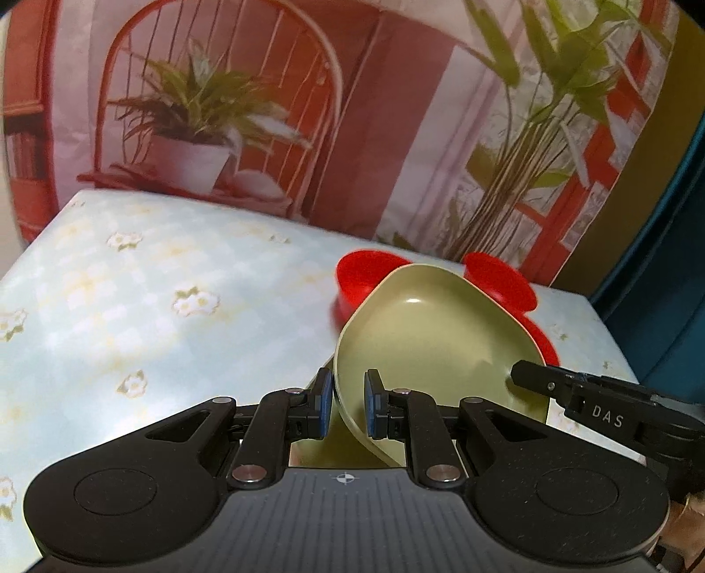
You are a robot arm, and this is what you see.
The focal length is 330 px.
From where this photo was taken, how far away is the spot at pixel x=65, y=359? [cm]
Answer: 19.5cm
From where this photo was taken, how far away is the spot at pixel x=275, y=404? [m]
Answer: 0.093m
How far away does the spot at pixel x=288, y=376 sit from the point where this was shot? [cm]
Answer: 26.5cm
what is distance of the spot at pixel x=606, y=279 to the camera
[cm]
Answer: 66.3cm
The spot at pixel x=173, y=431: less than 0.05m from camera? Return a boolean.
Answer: false
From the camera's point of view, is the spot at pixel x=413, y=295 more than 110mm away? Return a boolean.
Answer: true
